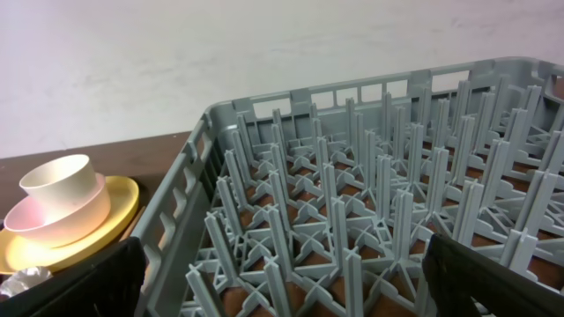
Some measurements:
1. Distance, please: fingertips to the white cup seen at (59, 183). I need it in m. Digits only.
0.354
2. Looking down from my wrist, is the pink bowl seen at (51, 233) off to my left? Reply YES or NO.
YES.
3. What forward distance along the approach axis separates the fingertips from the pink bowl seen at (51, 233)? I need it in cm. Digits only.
20.0
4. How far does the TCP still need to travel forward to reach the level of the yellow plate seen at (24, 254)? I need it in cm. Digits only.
20.3
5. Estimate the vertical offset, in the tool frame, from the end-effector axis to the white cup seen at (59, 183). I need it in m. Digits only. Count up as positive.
-0.096
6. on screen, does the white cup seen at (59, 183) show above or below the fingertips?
Above.
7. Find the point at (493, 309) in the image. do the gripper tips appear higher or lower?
Higher.
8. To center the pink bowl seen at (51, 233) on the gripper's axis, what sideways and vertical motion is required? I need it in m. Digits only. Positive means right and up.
-0.277, -0.156
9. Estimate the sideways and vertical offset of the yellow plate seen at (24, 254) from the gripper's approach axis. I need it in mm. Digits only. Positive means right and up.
-327, -193
